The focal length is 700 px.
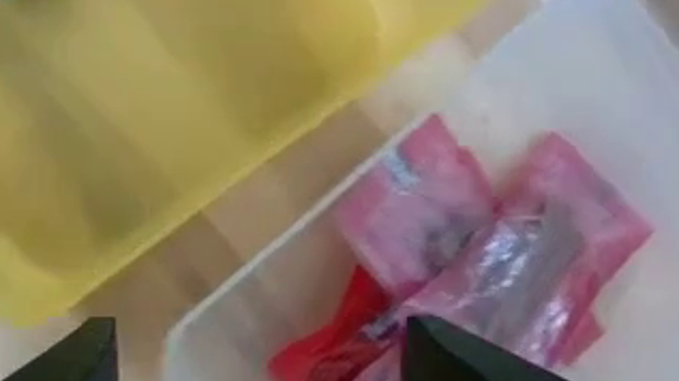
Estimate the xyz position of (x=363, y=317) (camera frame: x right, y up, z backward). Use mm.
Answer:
(8, -47, -259)

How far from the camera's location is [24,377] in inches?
2.90

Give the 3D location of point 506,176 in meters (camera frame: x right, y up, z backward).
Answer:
(0.064, 0.005, -0.291)

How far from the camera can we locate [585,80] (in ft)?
0.997

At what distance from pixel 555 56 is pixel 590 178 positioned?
0.051 meters

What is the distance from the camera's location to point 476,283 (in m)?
0.259

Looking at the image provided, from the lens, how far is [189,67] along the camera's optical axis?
0.259 meters

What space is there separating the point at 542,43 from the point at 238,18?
0.401 feet

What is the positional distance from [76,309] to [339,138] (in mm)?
117

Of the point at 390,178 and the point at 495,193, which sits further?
the point at 495,193

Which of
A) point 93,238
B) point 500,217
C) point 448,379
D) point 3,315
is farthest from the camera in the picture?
point 500,217

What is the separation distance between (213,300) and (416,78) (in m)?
0.117

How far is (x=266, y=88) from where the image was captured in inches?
10.48

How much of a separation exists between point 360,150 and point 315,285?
54mm

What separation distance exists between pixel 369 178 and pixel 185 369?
95mm

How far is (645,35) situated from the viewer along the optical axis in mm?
314

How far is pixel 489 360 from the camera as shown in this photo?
0.301 feet

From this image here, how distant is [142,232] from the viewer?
0.246 m

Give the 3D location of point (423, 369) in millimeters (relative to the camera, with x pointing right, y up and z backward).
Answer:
(12, -26, -104)

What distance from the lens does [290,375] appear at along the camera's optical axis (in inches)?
9.92

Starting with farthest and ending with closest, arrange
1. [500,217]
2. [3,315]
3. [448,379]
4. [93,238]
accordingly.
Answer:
[500,217]
[93,238]
[3,315]
[448,379]

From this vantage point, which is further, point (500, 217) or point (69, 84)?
point (500, 217)

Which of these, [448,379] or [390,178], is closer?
[448,379]
